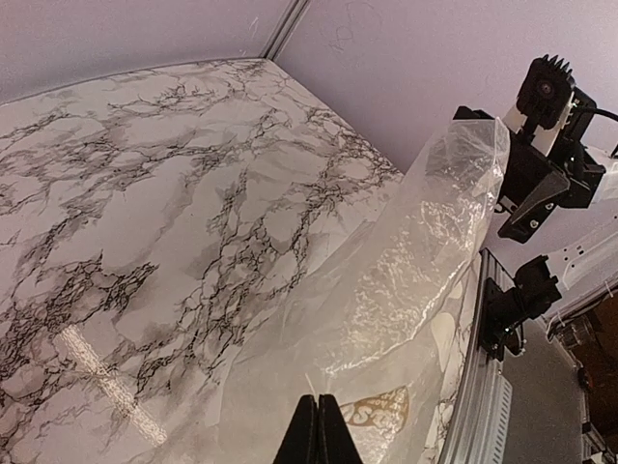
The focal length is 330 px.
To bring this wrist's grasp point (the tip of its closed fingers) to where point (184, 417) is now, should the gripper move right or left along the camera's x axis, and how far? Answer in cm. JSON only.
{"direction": "left", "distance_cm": 10.6}

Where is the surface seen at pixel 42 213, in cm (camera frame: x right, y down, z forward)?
(-26.8, -2.5, 24.3)

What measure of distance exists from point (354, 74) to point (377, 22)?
5.34 inches

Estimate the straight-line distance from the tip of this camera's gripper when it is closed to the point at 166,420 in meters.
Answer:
0.191

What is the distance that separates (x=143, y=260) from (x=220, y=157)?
0.642 feet

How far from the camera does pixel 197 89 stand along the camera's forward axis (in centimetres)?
49.1

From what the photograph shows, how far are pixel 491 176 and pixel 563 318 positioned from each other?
0.788 meters

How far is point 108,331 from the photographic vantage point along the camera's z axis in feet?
0.747

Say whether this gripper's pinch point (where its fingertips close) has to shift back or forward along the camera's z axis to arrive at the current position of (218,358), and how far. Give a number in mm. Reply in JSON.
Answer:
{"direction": "forward", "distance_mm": 175}

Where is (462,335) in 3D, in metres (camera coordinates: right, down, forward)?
(0.236, 0.157, 0.473)

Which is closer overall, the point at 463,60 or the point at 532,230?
the point at 532,230

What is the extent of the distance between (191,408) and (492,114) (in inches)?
27.96

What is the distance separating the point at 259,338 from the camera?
29.8cm

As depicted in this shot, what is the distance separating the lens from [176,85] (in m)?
0.468

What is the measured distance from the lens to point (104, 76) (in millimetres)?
395

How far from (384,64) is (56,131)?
637 mm

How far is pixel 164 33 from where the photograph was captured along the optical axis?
44.6 centimetres

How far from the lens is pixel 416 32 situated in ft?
1.887

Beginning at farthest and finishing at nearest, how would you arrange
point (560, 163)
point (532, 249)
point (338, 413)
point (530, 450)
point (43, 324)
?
point (532, 249) → point (530, 450) → point (560, 163) → point (43, 324) → point (338, 413)

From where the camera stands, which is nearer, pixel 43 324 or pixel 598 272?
pixel 43 324

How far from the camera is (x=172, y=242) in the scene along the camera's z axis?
12.28 inches

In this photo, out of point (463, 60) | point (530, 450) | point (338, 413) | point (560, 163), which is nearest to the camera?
point (338, 413)

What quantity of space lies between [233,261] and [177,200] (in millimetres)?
96

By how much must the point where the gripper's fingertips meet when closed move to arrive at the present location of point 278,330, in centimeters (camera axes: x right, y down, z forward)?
(-3.7, 3.6, 21.5)

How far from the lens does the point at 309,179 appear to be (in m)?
0.496

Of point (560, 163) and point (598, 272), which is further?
point (598, 272)

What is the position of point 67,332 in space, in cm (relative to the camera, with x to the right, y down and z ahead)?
(-20.2, 7.6, 20.5)
